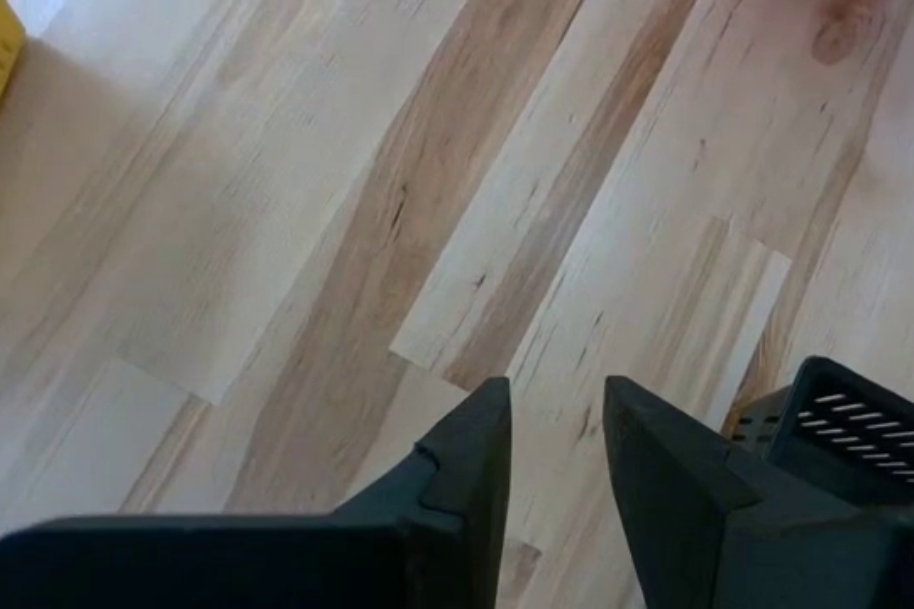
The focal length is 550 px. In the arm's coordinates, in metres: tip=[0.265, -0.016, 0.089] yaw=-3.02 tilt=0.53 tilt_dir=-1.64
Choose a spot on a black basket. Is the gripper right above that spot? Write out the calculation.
Black basket: pixel (835, 428)
Where the gripper would land: (510, 404)
Error right in the image ≈ 0.119 m
Error up in the image ≈ -0.009 m
Image right, in the arm's axes = (cos(yaw), sin(yaw)) = (cos(-3.02), sin(-3.02)) = (-0.993, -0.121)
Image up, in the arm's axes = (-sin(yaw), cos(yaw)) = (0.121, -0.993)
Move = error right × image right + error up × image up = 0.119 × (-0.993, -0.121) + (-0.009) × (0.121, -0.993) = (-0.119, -0.005) m
Target = tip + move = (0.265, -0.016) + (-0.119, -0.005) = (0.146, -0.021) m
Length of the move = √((-0.119)² + (-0.005)²) = 0.119 m
Lined up (within 0.02 m)? 0.119 ≥ 0.02, so no
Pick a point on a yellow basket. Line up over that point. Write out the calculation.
Yellow basket: pixel (7, 39)
Where the gripper would land: (510, 404)
Error right in the image ≈ -0.188 m
Error up in the image ≈ 0.133 m
Image right, in the arm's axes = (cos(yaw), sin(yaw)) = (cos(-3.02), sin(-3.02)) = (-0.993, -0.121)
Image up, in the arm's axes = (-sin(yaw), cos(yaw)) = (0.121, -0.993)
Move = error right × image right + error up × image up = -0.188 × (-0.993, -0.121) + 0.133 × (0.121, -0.993) = (0.203, -0.109) m
Target = tip + move = (0.265, -0.016) + (0.203, -0.109) = (0.468, -0.125) m
Length of the move = √(0.203² + (-0.109)²) = 0.230 m
Lined up to begin with (within 0.02 m)? 0.230 ≥ 0.02, so no
